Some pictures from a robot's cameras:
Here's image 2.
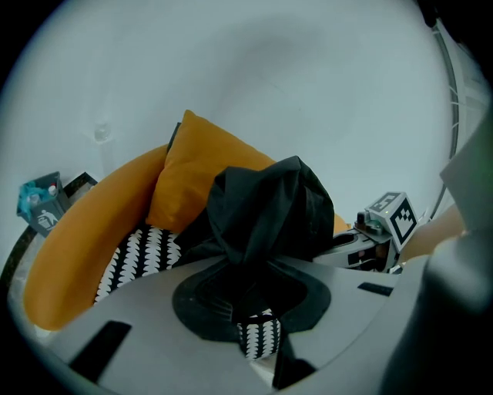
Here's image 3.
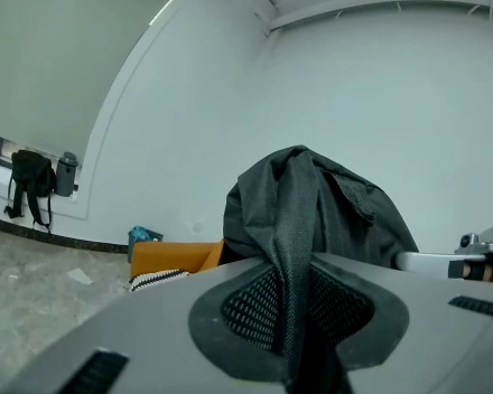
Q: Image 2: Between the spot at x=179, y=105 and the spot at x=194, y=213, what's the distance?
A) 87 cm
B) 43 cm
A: B
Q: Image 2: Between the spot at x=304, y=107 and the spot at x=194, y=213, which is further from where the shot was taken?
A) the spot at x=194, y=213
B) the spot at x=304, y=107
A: B
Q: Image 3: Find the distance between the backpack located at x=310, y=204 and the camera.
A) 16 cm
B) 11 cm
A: B
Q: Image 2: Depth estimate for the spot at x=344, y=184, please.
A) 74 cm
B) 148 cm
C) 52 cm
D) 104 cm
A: C
